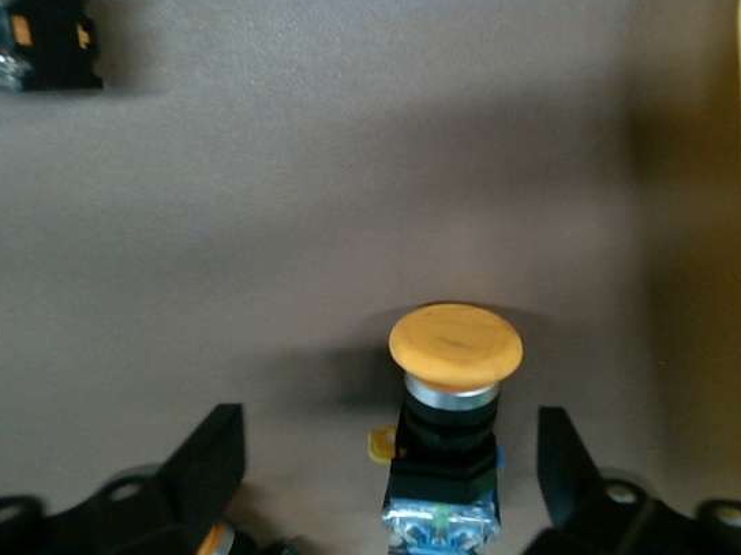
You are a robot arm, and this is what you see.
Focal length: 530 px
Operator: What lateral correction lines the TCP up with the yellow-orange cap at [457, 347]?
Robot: right 1.8 centimetres
